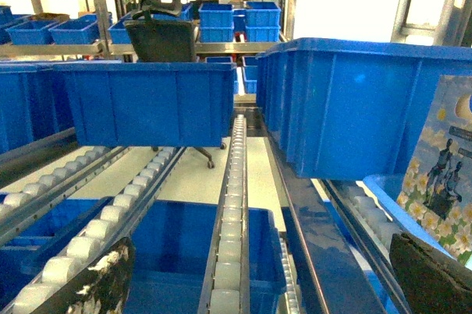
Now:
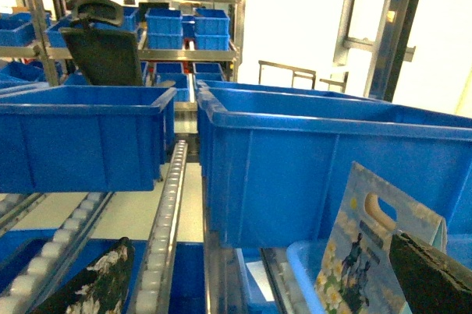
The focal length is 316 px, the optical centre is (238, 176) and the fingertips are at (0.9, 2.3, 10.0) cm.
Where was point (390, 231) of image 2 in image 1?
out of view
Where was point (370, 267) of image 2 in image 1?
[462, 165]
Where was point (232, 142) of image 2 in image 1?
[315, 67]
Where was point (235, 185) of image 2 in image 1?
[315, 111]
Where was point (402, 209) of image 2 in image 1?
out of view
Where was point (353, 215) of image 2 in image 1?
[440, 126]
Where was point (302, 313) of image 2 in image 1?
[381, 231]
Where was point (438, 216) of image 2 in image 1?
out of view
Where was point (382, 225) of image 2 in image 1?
out of view
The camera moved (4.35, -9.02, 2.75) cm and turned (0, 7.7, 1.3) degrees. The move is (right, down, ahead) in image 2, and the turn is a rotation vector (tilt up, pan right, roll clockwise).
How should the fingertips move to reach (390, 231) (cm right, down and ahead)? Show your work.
Same point in image 1: out of view, so can't triangulate
Estimated depth ~ 24.4 cm
Right of the camera ~ 11.8 cm
Down from the camera ~ 4.4 cm
Offset = (right, down, depth) - fingertips = (11.8, 4.4, 24.4) - (0.9, 2.3, 10.0) = (10.9, 2.1, 14.4) cm
Between the fingers? no
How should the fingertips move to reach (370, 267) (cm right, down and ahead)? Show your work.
Same point in image 1: (462, 165)
Lens distortion: small
With the camera's turn undone = (462, 165) rotated by (0, -7.7, -1.3) degrees = (403, 162)
Shift in y = 162 - 267 = -105 px
Pixels from centre = 162 - 176 = -14 px
Depth = (focal length * move down - pixels from centre * move ahead) / shift = (316 * (-9.02) - (-14) * 2.75) / (-105) = (-2850.32 - (-38.5)) / (-105) = -2811.82 / (-105) = 26.8 cm
Right of the camera ~ 11.3 cm
Down from the camera ~ 7.9 cm
Offset = (right, down, depth) - fingertips = (11.3, 7.9, 26.8) - (0.9, 2.3, 10.0) = (10.4, 5.6, 16.8) cm
Between the fingers? no
